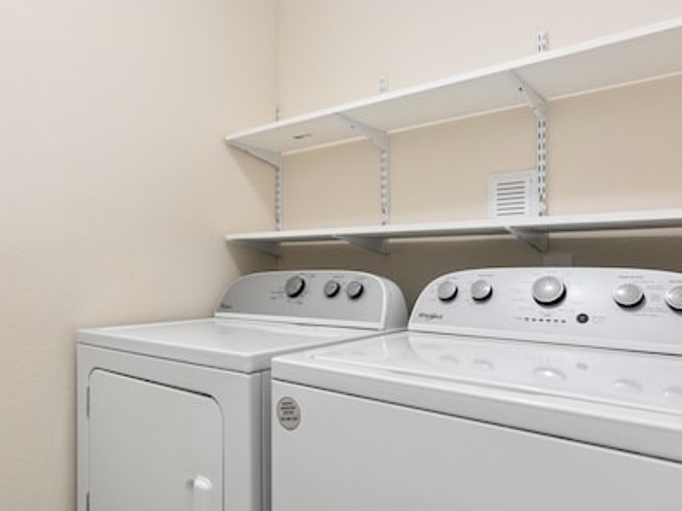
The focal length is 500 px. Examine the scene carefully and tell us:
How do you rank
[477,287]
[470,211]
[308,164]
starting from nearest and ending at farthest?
[477,287] < [470,211] < [308,164]

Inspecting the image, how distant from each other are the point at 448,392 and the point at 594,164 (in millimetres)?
1034

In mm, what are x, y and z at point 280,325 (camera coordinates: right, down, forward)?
(-201, 227, 1611)

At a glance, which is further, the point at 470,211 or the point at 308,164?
the point at 308,164

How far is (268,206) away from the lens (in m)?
2.15

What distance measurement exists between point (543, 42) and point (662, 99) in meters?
0.37

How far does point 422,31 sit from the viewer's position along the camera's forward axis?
183cm

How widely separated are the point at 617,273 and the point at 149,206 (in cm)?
137

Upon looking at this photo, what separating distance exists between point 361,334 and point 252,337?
301 mm

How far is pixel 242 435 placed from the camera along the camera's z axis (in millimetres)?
985

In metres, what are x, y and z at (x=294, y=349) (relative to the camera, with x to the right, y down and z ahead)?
(-0.11, 0.21, 1.09)

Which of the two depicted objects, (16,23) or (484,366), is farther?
(16,23)

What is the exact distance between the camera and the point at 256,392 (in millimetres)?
992

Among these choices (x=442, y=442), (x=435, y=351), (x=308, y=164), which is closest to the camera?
(x=442, y=442)

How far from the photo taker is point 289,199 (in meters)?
2.16

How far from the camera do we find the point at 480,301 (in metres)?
1.37

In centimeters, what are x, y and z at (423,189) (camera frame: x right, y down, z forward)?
(28, -23, 181)

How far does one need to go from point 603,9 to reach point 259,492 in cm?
155

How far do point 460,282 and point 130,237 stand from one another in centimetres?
103

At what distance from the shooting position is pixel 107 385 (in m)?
1.30

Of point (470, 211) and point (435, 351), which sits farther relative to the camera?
point (470, 211)

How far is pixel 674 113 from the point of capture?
140cm

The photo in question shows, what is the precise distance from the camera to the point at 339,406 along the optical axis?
0.86m
